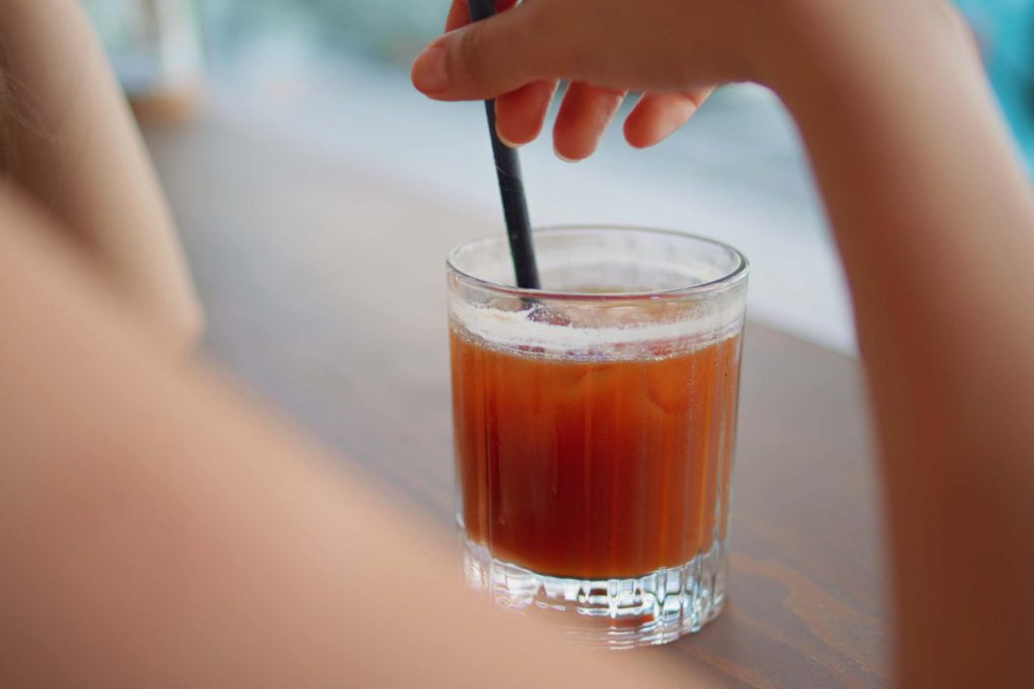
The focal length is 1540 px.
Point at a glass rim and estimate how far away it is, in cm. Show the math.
Location: (576, 296)
Edge pixels: (445, 264), (749, 268)
Size in pixels = sqrt((749 - 445)^2 + (268 - 264)^2) = 304 px
Real size ≈ 8.0 cm
Distance = focal length * real size / size in pixels = 1540 * 8.0 / 304 = 40.5 cm
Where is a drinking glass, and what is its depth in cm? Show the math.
Location: (600, 428)
Edge pixels: (594, 226), (603, 645)
Size in pixels = sqrt((603 - 594)^2 + (645 - 226)^2) = 419 px
Real size ≈ 11.2 cm
Distance = focal length * real size / size in pixels = 1540 * 11.2 / 419 = 41.2 cm
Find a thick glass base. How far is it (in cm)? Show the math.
Location: (608, 598)
Edge pixels: (468, 582), (720, 606)
Size in pixels = sqrt((720 - 468)^2 + (606 - 582)^2) = 253 px
Real size ≈ 6.9 cm
Distance = focal length * real size / size in pixels = 1540 * 6.9 / 253 = 42.0 cm
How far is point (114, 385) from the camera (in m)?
0.290
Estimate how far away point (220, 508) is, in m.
0.291
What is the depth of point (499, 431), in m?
0.413
